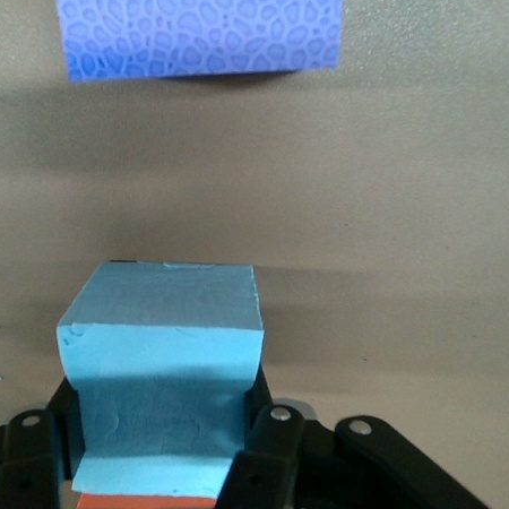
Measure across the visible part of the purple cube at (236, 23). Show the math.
True span ≈ 5.9 cm
Edge pixels: (59, 23), (341, 23)
Span in the image = 341 − 59 = 282 px
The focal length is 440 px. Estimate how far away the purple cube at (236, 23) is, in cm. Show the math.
Depth = focal length × true span ÷ span in the image = 440 × 5.9 ÷ 282 = 9.2 cm
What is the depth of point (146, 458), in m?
0.142
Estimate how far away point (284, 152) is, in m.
0.155
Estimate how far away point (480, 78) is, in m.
0.140
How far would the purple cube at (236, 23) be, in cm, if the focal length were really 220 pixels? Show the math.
Depth = focal length × true span ÷ span in the image = 220 × 5.9 ÷ 282 = 4.6 cm
